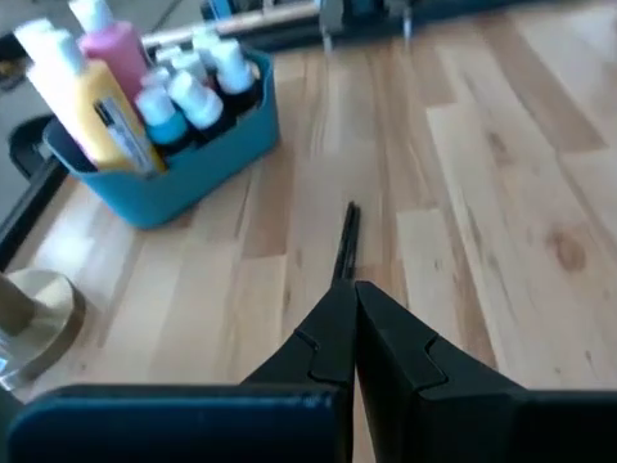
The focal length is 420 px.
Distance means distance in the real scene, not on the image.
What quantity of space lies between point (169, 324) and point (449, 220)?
0.736 ft

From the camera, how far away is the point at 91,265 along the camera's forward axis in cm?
37.1

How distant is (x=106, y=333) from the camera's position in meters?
0.315

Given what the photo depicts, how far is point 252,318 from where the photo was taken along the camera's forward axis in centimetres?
29.6

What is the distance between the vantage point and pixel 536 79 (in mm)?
420

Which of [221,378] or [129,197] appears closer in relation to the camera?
[221,378]

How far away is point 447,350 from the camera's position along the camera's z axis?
0.225 ft

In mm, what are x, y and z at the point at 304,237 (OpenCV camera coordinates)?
(-3, 5, 339)

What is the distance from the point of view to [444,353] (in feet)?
0.221

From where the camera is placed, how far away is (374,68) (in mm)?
506

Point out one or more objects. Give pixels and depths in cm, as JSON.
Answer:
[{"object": "blue bin", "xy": [180, 174], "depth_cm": 36.2}]

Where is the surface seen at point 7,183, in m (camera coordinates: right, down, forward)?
(-1.668, -0.267, 2.315)

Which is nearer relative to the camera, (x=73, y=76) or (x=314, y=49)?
(x=73, y=76)

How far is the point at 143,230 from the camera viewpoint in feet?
1.273

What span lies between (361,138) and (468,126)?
101 millimetres

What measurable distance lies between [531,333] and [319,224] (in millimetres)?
173

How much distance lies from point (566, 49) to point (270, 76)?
325mm

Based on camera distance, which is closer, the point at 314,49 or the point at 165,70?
the point at 165,70
